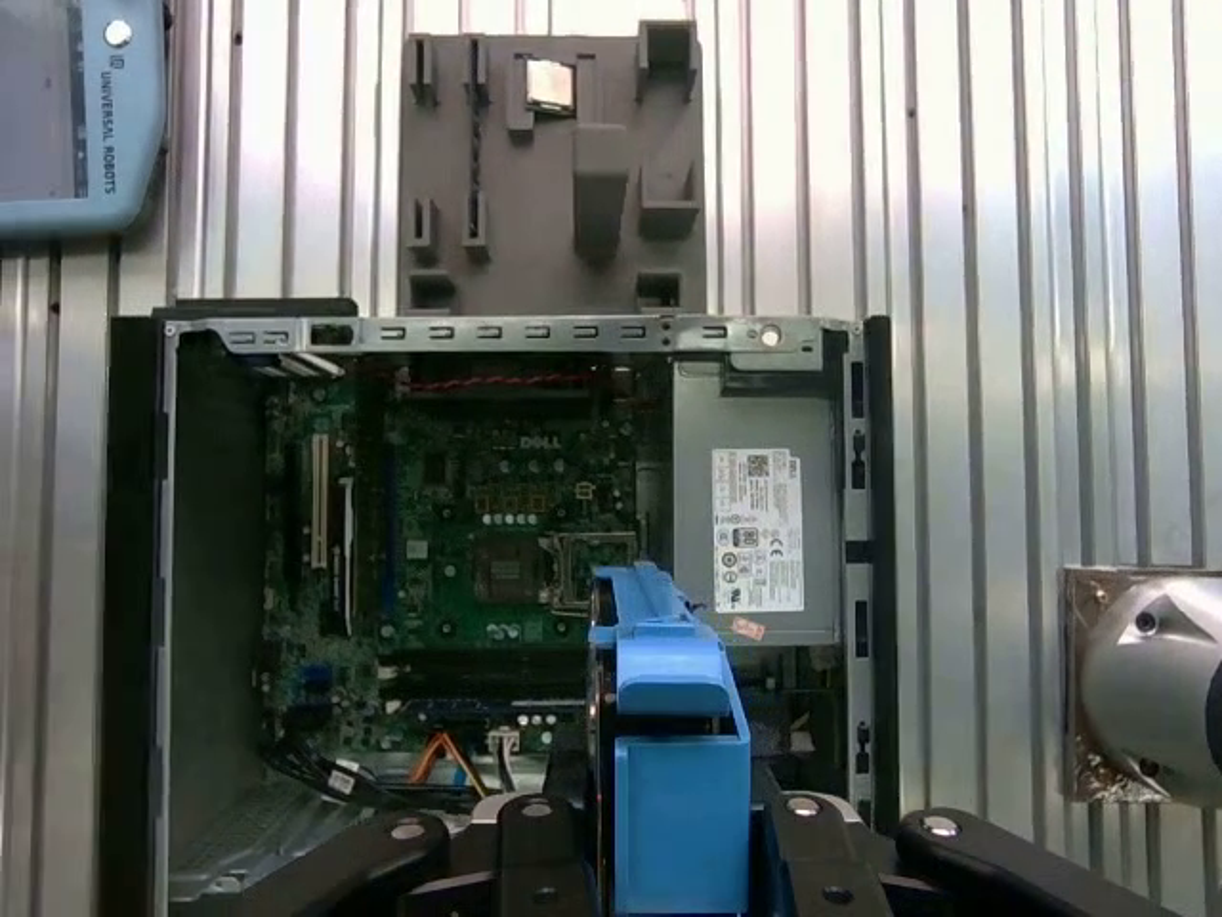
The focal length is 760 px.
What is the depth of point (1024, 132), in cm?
54.2
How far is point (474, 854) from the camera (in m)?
0.11
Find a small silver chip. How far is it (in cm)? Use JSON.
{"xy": [548, 77], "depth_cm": 51.5}
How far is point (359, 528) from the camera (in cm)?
42.6
